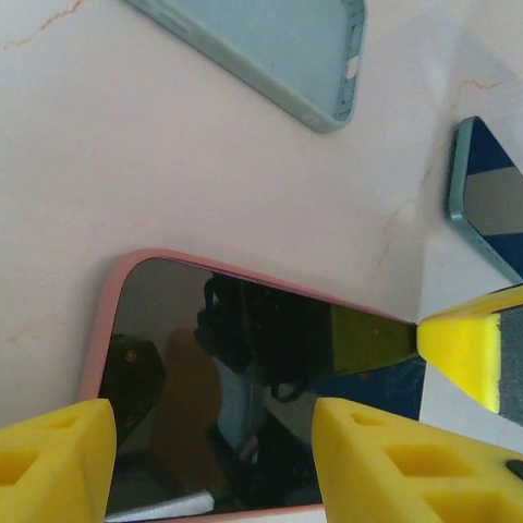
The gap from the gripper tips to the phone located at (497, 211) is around 9.9 in.
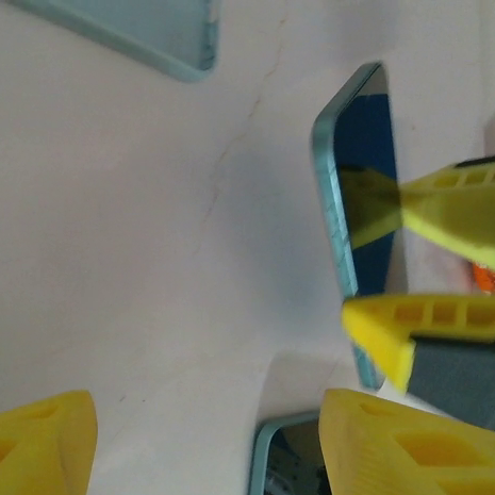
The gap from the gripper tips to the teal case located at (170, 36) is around 6.2 in.
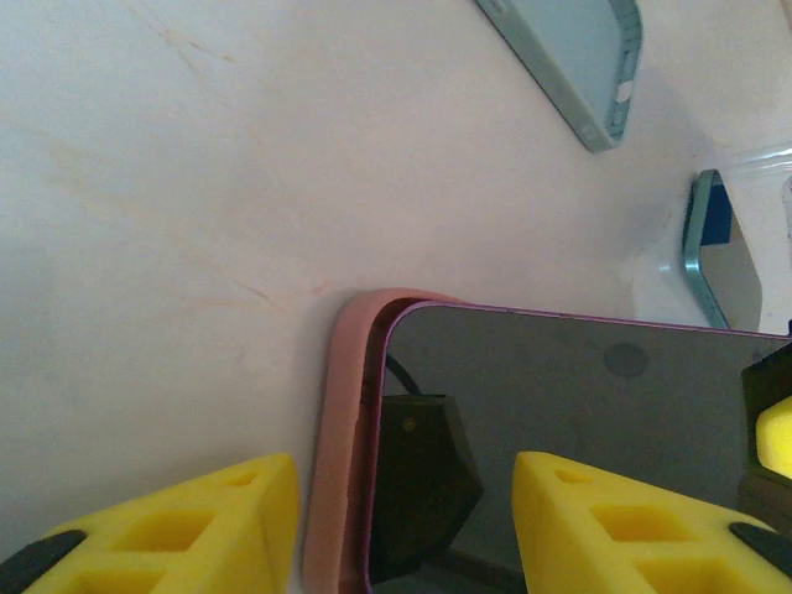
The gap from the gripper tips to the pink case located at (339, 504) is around 0.6 in.
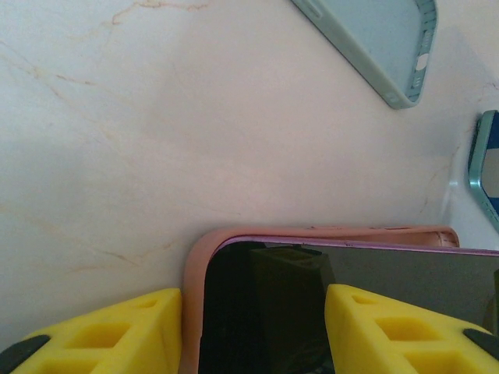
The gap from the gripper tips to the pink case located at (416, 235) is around 4.5 in.
